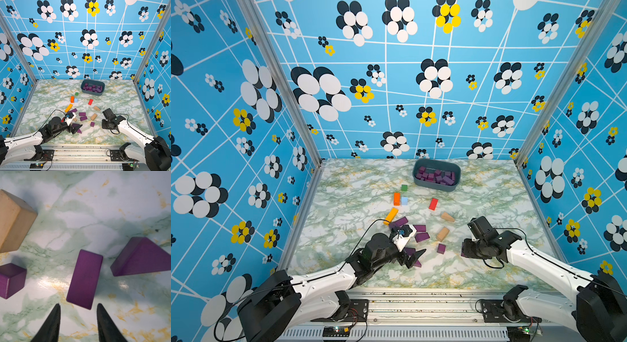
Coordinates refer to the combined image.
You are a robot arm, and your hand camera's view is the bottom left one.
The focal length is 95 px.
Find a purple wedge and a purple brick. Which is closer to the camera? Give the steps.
Purple wedge: at (141, 258), depth ≈ 8.4 cm
Purple brick: at (84, 279), depth ≈ 11.2 cm
Depths: 8.4 < 11.2
Closer: purple wedge
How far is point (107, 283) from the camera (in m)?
0.12
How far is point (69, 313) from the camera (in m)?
0.14
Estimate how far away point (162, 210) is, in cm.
10.1
